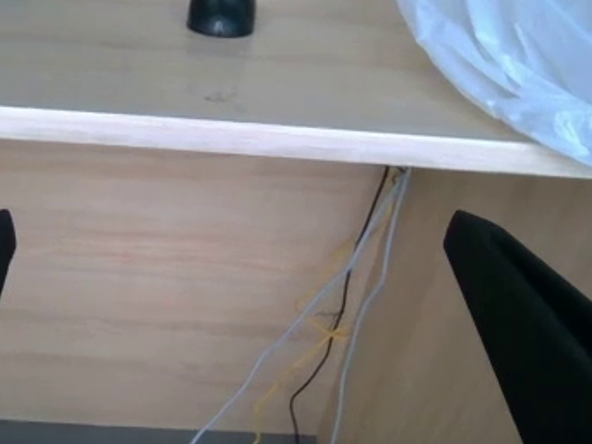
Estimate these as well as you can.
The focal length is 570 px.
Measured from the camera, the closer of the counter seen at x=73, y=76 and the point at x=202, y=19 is the counter seen at x=73, y=76.
